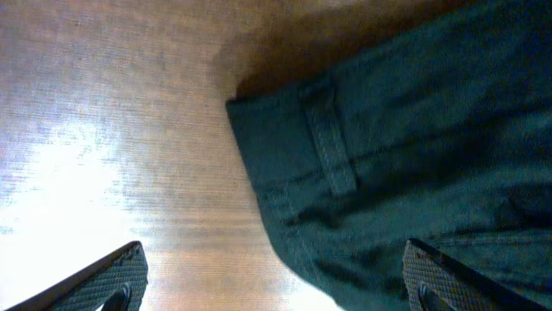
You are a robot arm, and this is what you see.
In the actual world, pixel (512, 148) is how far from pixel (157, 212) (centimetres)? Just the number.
17.1
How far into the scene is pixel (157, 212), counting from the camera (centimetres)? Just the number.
15.0
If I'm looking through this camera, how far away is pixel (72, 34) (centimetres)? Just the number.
9.9
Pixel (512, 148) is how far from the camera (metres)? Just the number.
0.118
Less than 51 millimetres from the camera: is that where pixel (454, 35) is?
nope
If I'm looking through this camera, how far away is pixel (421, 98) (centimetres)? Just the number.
11.6
